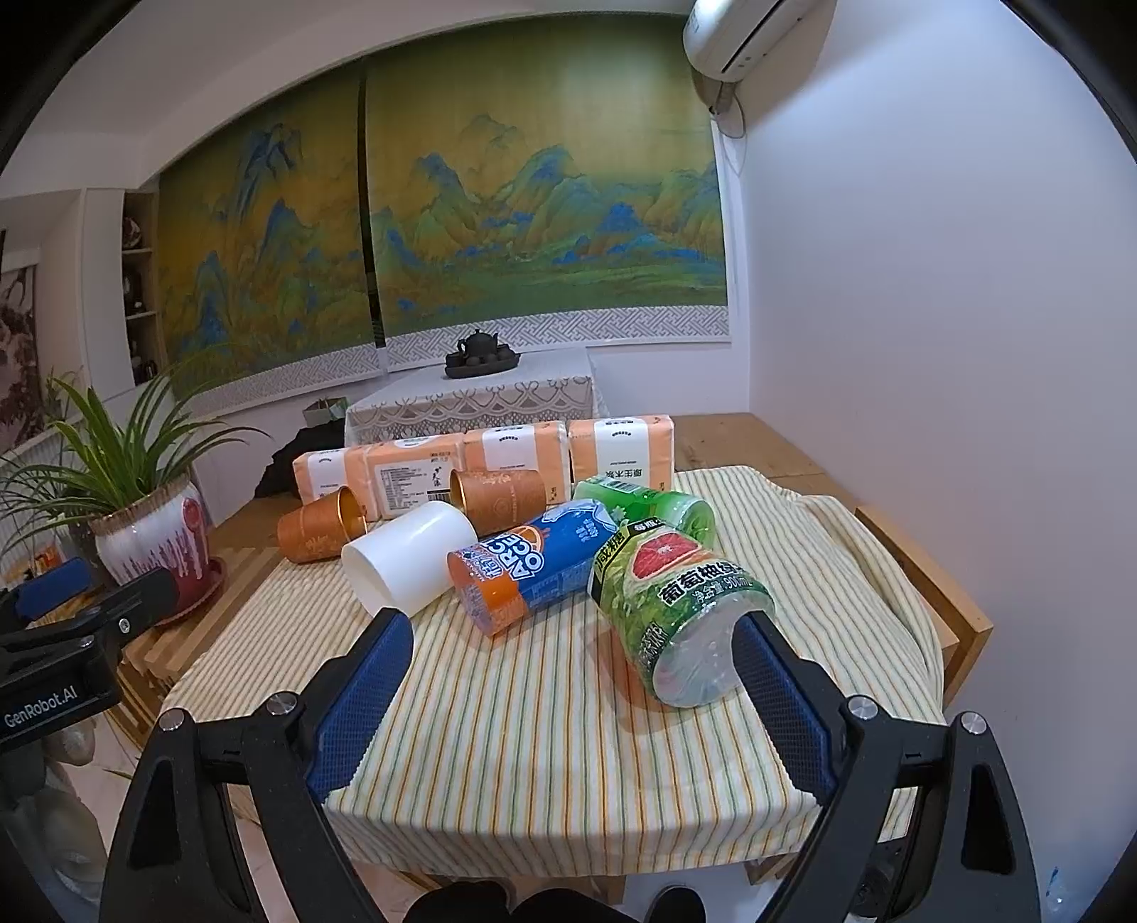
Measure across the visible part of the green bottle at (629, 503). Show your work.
Physical span ≈ 12.7 cm
Opposite edges: (573, 490), (714, 524)
Apparent span = √((714 - 573)² + (524 - 490)²) = 145 px
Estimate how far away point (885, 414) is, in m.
0.877
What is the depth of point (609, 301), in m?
1.659
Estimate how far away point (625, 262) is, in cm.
158.9
